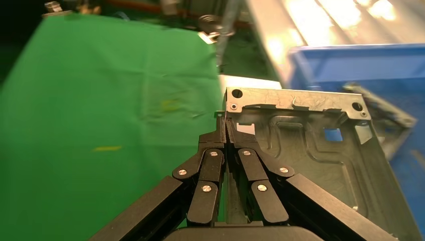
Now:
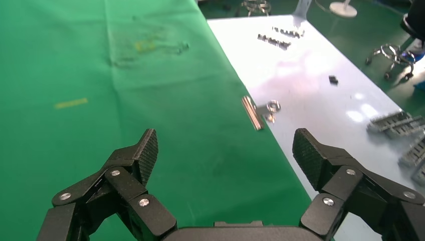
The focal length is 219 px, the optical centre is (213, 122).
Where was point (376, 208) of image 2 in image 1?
on the gripper
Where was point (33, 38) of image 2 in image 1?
[88, 80]
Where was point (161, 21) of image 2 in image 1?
[186, 83]
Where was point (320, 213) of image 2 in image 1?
on the gripper
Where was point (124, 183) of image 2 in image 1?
on the gripper
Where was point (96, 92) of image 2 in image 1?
[127, 141]
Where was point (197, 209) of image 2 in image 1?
out of view
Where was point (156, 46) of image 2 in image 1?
[178, 107]
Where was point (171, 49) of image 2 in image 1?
[188, 113]
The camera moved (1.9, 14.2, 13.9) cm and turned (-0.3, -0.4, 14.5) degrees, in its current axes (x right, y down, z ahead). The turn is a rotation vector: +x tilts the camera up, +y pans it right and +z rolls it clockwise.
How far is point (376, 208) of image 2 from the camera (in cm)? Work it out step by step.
In image 1: it moves with the camera, so can't triangulate
Depth by eye ≈ 9.1 cm
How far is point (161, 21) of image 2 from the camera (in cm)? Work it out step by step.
In image 1: (186, 83)
Lens distortion: small
With the camera's turn undone = (186, 83) rotated by (0.3, 0.4, -14.5) degrees = (178, 90)
Disparity in y = 90 - 21 = 69 px
Pixels from centre = 90 - 122 = -32 px
Depth = (focal length · move down - pixels from centre · move ahead) / disparity = (219 · 14.2 - (-32) · 13.9) / 69 = (3109.8 - (-444.8)) / 69 = 3554.6 / 69 = 51.5 cm
